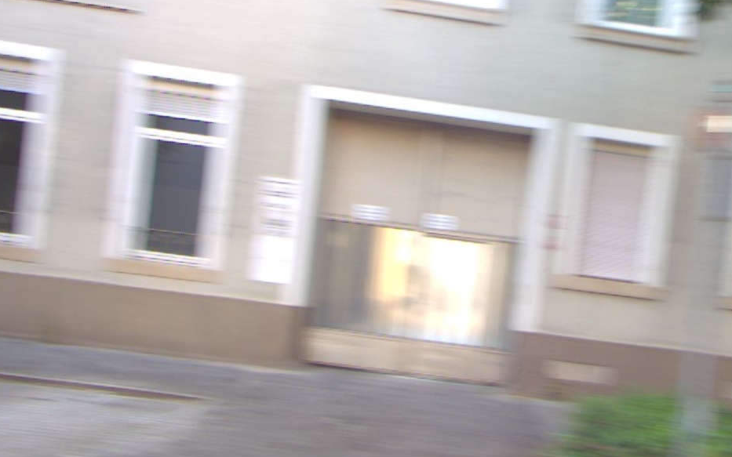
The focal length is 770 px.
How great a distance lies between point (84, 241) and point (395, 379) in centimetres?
460

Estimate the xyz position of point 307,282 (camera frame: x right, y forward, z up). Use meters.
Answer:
(-0.81, 11.62, -0.76)

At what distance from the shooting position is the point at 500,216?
37.7ft

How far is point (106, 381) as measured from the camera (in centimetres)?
920

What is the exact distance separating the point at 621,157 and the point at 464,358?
12.0 feet

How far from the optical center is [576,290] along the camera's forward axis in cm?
1064

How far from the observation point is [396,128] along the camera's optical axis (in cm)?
1180

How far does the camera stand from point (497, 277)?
1144 centimetres

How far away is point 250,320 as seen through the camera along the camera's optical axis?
11164 mm

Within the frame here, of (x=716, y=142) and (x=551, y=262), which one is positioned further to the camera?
(x=551, y=262)

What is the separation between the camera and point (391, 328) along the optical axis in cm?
1158

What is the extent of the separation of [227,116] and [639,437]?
736cm

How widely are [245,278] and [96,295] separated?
198 cm

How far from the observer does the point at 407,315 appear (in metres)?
11.6

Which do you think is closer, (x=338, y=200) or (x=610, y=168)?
(x=610, y=168)

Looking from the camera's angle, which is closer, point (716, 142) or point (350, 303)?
point (716, 142)

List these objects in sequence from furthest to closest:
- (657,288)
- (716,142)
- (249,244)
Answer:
(249,244)
(657,288)
(716,142)

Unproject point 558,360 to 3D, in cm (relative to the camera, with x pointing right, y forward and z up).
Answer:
(269, 1057, -177)

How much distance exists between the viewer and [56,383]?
29.6ft

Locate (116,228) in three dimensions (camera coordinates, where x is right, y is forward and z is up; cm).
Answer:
(-332, 1155, -5)

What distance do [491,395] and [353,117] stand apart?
443cm

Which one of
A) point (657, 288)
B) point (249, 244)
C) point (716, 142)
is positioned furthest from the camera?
point (249, 244)

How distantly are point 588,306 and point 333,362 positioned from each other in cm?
385
